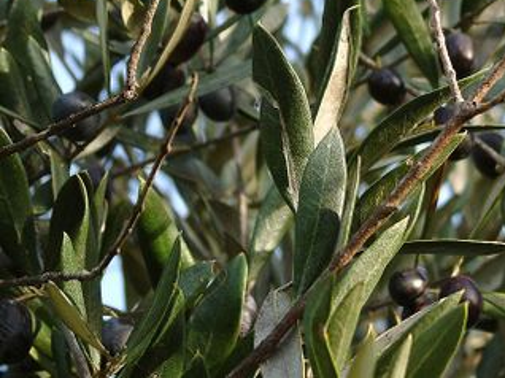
Please, the length of the narrow green leaf at (286,115), in inches?
2.0 inches
What's the depth to the narrow green leaf at (286,115), in inches?
23.0 inches
I'm about to grab the narrow green leaf at (286,115). How wide is it, in inches?
0.5 inches
